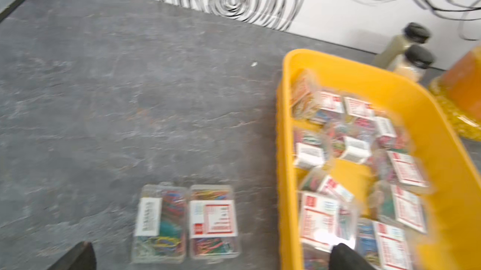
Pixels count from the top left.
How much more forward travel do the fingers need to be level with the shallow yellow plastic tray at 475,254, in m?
0.119
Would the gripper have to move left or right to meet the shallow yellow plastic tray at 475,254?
right
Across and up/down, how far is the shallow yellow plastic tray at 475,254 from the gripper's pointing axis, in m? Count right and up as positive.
0.298, -0.175
